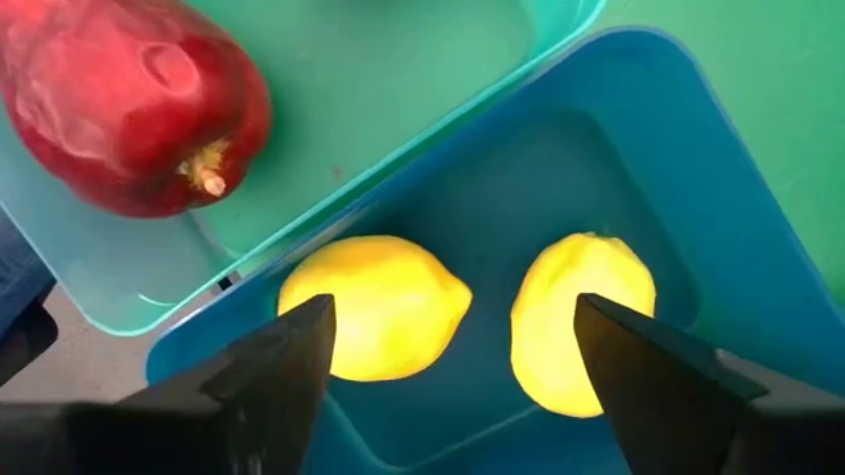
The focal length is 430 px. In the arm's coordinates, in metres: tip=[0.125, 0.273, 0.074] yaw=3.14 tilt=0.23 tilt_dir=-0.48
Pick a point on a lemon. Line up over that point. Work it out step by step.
Lemon: pixel (400, 297)
Where the gripper would land: (486, 236)
Offset right in the picture ≈ -0.024 m
Offset up in the picture ≈ -0.010 m
Picture right, in the arm's axes = (cos(yaw), sin(yaw)) = (cos(3.14), sin(3.14)) = (-1.000, 0.002)
Picture up, in the arm's axes = (-sin(yaw), cos(yaw)) = (-0.002, -1.000)
Move = offset right * picture right + offset up * picture up = -0.024 * (-1.000, 0.002) + (-0.010) * (-0.002, -1.000) = (0.024, 0.010) m
New position = tip + move = (0.125, 0.273) + (0.024, 0.010) = (0.149, 0.283) m
Length of the move = sqrt(0.024^2 + 0.010^2) = 0.026 m
Lined up before the move (within 0.02 m)? 0.026 >= 0.02, so no
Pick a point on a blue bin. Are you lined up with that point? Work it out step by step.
Blue bin: pixel (605, 153)
Where the gripper would land: (486, 236)
Offset right in the picture ≈ 0.045 m
Offset up in the picture ≈ 0.035 m
Picture right, in the arm's axes = (cos(yaw), sin(yaw)) = (cos(3.14), sin(3.14)) = (-1.000, 0.002)
Picture up, in the arm's axes = (-sin(yaw), cos(yaw)) = (-0.002, -1.000)
Move = offset right * picture right + offset up * picture up = 0.045 * (-1.000, 0.002) + 0.035 * (-0.002, -1.000) = (-0.045, -0.035) m
New position = tip + move = (0.125, 0.273) + (-0.045, -0.035) = (0.080, 0.238) m
Length of the move = sqrt((-0.045)^2 + (-0.035)^2) = 0.057 m
Lined up (within 0.02 m)? 0.057 >= 0.02, so no
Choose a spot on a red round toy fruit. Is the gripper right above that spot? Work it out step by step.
Red round toy fruit: pixel (136, 96)
Where the gripper would land: (486, 236)
Offset right in the picture ≈ -0.096 m
Offset up in the picture ≈ 0.054 m
Picture right, in the arm's axes = (cos(yaw), sin(yaw)) = (cos(3.14), sin(3.14)) = (-1.000, 0.002)
Picture up, in the arm's axes = (-sin(yaw), cos(yaw)) = (-0.002, -1.000)
Move = offset right * picture right + offset up * picture up = -0.096 * (-1.000, 0.002) + 0.054 * (-0.002, -1.000) = (0.096, -0.054) m
New position = tip + move = (0.125, 0.273) + (0.096, -0.054) = (0.221, 0.219) m
Length of the move = sqrt(0.096^2 + (-0.054)^2) = 0.110 m
Lined up (within 0.02 m)? 0.110 >= 0.02, so no
